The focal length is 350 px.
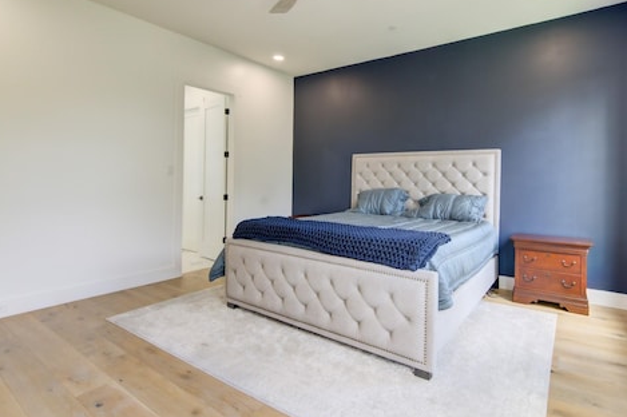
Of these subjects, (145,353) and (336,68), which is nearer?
(145,353)

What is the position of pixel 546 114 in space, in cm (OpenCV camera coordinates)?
(248, -100, 337)

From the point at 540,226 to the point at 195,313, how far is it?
3.52 metres

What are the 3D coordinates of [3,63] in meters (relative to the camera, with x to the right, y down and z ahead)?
(-2.61, -1.25, 3.18)

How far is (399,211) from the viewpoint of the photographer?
13.9ft

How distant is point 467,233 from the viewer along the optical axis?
299cm

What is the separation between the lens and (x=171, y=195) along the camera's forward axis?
4386 mm

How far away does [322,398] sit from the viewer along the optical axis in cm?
201

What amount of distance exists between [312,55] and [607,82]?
137 inches

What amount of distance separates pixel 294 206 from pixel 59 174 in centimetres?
319

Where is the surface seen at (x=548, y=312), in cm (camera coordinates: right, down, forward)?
(217, 95, 305)

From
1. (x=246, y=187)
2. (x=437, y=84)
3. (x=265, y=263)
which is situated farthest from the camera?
(x=246, y=187)

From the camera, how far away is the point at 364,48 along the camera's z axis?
4.36 m

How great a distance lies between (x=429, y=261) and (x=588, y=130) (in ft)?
8.09

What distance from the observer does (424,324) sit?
2.13 meters

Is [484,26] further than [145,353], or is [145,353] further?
[484,26]

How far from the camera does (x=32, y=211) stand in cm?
345

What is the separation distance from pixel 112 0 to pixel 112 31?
1.07 feet

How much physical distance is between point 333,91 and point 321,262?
351 cm

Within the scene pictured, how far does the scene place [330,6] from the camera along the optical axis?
10.6 feet

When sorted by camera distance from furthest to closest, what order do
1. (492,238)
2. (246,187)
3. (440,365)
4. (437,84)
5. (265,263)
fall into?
(246,187) > (437,84) > (492,238) > (265,263) > (440,365)

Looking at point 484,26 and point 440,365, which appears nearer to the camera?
point 440,365

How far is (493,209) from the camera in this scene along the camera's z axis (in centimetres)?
372
